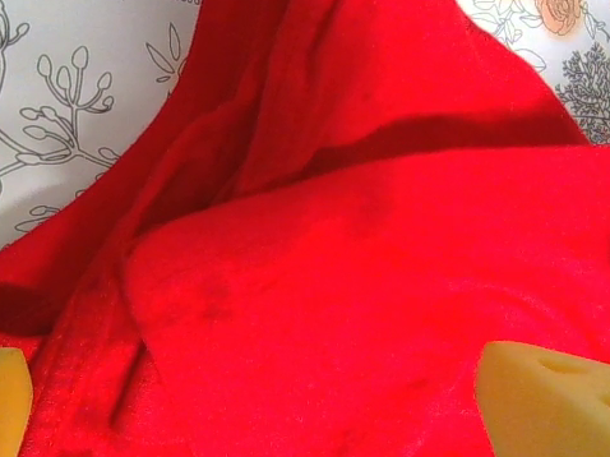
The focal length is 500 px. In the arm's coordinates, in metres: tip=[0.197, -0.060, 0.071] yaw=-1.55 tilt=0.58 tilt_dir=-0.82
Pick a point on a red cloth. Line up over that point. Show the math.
Red cloth: at (359, 198)
Going straight down, the gripper lands at: (192, 314)
Gap right in the image ≈ 0.045 m
Gap up in the image ≈ 0.027 m
Image right, in the arm's axes = (cos(yaw), sin(yaw)) = (cos(-1.55), sin(-1.55)) = (0.021, -1.000)
Image up, in the arm's axes = (-sin(yaw), cos(yaw)) = (1.000, 0.021)
Move = gap right × image right + gap up × image up = 0.045 × (0.021, -1.000) + 0.027 × (1.000, 0.021) = (0.028, -0.044) m
New position = tip + move = (0.197, -0.060) + (0.028, -0.044) = (0.225, -0.104) m
Distance to move = √(0.028² + (-0.044)²) = 0.052 m
Lined up before moving (within 0.02 m)? 0.052 ≥ 0.02, so no
